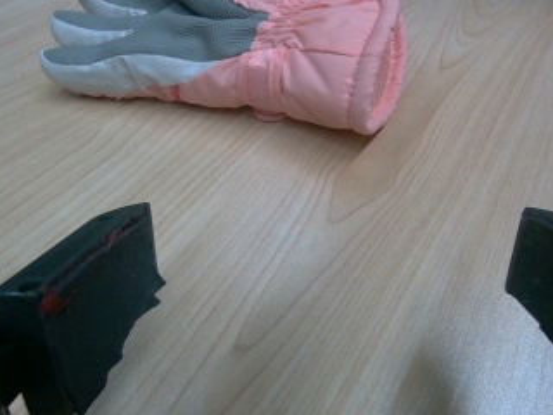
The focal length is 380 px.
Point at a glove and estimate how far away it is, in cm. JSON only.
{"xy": [298, 57], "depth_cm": 16.1}
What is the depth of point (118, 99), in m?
0.208
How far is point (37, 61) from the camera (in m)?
0.241
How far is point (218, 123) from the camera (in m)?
0.191
